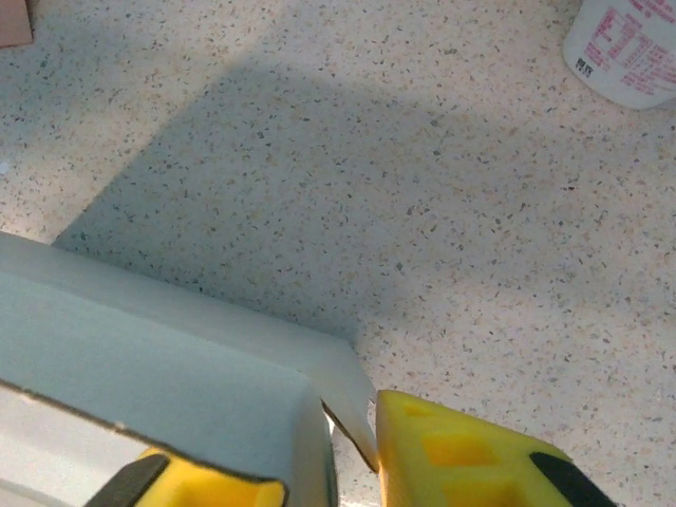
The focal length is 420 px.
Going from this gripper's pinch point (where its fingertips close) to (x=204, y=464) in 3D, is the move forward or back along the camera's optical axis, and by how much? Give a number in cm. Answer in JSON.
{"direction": "back", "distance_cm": 3.2}

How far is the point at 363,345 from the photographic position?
225mm

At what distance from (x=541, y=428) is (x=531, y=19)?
22.6cm

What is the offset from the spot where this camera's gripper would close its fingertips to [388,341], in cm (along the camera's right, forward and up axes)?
(2.5, 13.1, -1.1)

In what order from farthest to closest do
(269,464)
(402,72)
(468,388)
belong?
1. (402,72)
2. (468,388)
3. (269,464)

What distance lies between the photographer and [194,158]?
0.807 ft

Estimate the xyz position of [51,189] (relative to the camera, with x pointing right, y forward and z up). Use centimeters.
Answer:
(-17.9, 25.3, 4.2)

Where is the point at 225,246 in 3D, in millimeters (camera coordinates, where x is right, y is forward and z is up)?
(-66, 238, 6)

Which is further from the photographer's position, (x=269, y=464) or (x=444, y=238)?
(x=444, y=238)

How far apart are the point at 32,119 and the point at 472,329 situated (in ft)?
0.974

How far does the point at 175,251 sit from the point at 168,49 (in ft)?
0.420

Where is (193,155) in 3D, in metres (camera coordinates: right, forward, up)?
(-0.087, 0.246, 0.061)

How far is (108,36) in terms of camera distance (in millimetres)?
261

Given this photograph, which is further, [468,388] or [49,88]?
[49,88]

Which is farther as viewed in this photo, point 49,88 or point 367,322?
point 49,88

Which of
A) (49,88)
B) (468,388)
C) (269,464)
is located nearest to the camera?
(269,464)

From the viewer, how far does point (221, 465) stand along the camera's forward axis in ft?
0.203

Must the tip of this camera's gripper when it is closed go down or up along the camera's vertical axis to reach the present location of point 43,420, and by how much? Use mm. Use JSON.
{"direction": "down", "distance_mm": 59}

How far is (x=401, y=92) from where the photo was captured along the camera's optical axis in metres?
0.238

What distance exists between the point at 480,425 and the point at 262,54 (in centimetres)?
24.4

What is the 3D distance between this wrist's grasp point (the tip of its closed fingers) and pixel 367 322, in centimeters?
13.4

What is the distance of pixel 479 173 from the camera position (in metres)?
0.229

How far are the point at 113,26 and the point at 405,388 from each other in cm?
28.4

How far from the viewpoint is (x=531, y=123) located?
229 mm

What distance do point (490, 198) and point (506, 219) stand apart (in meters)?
0.014

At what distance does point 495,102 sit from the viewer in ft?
0.761

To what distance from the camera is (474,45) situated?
0.776ft
